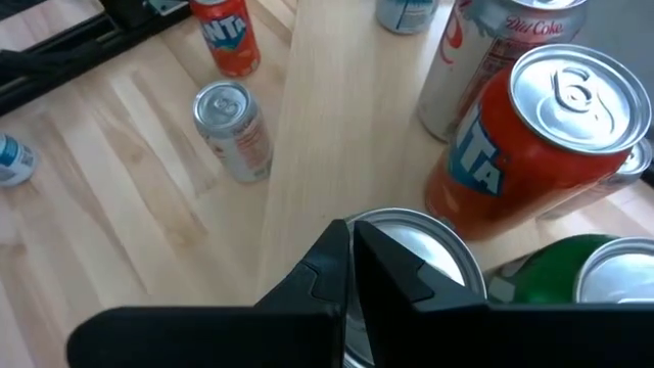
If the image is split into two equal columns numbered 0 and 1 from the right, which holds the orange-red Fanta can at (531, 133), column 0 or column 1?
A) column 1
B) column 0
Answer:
B
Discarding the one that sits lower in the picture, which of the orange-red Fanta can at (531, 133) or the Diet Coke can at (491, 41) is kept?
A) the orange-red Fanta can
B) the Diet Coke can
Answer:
B
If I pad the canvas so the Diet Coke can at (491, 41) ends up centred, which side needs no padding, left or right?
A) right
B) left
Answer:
B
